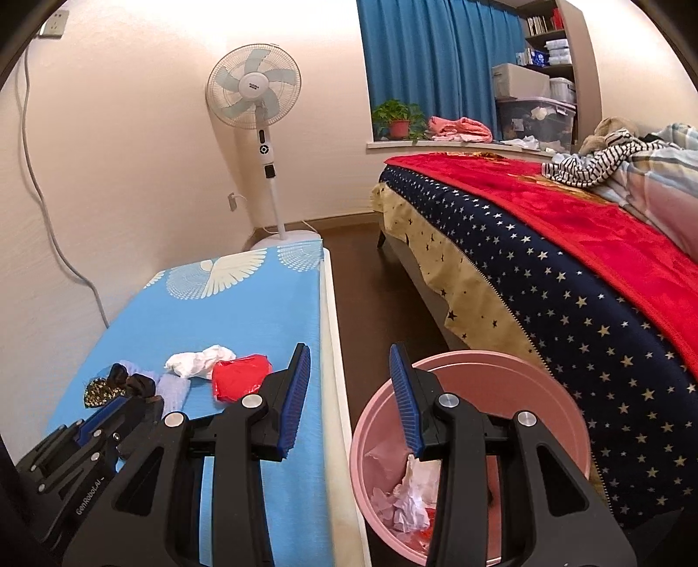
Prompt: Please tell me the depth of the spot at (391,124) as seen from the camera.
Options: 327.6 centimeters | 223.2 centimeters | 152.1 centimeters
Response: 152.1 centimeters

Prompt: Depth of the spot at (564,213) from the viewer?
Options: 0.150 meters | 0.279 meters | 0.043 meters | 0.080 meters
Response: 0.279 meters

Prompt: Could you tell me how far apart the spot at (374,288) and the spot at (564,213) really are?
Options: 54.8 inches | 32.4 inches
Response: 32.4 inches

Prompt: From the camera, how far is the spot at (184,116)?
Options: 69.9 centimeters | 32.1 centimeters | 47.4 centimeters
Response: 69.9 centimeters

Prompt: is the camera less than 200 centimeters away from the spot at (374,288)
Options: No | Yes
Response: Yes

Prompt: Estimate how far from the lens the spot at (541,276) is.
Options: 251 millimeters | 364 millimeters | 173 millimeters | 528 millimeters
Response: 251 millimeters

